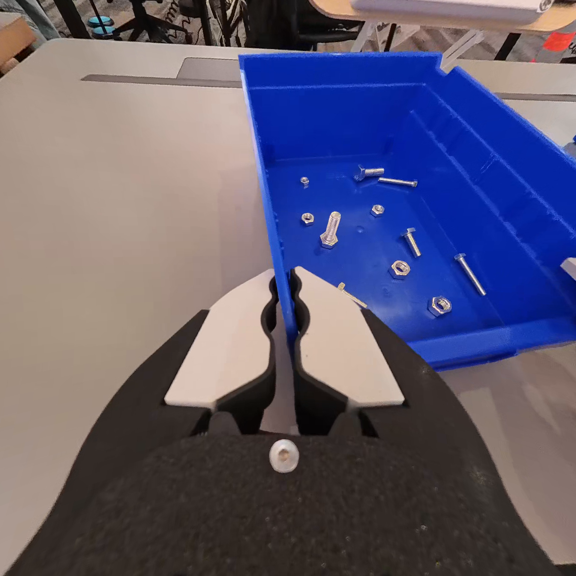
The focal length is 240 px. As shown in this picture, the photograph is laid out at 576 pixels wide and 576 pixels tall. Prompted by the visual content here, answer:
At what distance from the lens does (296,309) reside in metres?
0.100

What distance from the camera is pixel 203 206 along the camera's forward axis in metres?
0.269

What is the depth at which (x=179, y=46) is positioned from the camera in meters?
0.489

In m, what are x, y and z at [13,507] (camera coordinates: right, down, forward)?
(-0.160, 0.128, 0.140)

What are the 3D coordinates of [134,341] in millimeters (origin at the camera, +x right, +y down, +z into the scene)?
(-122, 43, 192)

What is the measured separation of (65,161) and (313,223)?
1.036ft

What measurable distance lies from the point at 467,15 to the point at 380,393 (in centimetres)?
42.3

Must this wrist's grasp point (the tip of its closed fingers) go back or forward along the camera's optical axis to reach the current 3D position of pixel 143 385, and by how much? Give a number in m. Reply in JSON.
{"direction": "back", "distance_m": 0.076}

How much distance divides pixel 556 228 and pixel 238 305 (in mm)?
230

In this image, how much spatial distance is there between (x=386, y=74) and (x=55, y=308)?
0.389 meters

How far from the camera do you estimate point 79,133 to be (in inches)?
12.81

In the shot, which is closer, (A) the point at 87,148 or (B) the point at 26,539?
(B) the point at 26,539

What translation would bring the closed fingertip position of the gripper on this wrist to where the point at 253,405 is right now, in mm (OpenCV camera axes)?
(-9, 44, -73)

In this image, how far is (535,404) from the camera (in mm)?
182

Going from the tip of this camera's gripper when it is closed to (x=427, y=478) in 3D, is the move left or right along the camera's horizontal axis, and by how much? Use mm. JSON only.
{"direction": "right", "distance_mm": 27}

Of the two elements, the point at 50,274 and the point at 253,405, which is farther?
the point at 50,274

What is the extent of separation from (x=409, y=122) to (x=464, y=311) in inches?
9.14

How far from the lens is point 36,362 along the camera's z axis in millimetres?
181

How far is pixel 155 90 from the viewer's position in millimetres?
396

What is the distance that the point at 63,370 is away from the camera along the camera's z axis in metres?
0.179

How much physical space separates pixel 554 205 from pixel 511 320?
0.301 feet

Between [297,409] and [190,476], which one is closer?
[190,476]

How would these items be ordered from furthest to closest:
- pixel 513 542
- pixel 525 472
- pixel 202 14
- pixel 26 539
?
pixel 202 14 > pixel 525 472 > pixel 26 539 > pixel 513 542

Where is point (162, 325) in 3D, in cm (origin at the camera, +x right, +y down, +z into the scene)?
(-10.3, 3.1, 19.9)

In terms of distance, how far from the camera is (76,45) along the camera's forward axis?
467 millimetres

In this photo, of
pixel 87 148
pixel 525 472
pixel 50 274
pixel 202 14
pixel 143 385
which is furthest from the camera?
pixel 202 14

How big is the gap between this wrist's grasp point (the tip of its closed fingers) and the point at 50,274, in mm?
226
